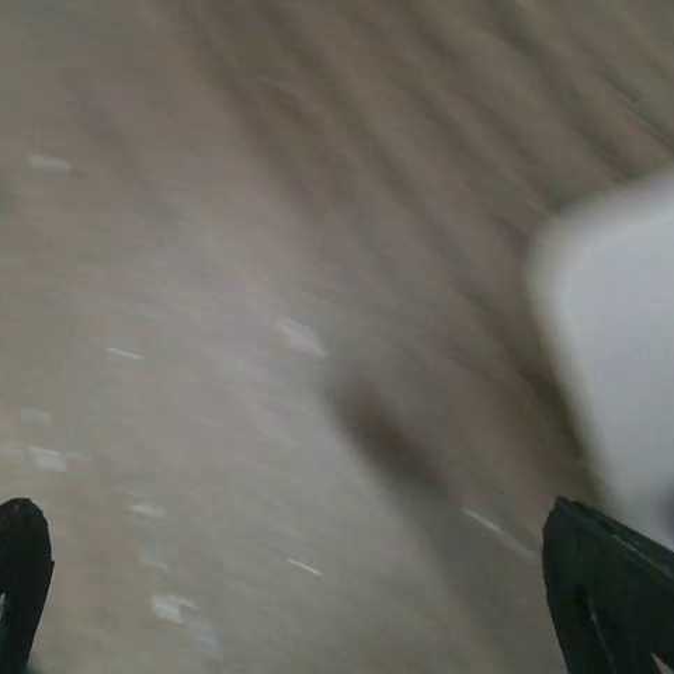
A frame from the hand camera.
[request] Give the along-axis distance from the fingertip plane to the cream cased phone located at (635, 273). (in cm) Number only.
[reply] 3.4
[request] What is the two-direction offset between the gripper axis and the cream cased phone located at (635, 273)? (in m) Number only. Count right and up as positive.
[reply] (0.068, 0.037)
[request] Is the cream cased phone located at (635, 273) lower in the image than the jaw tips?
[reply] no
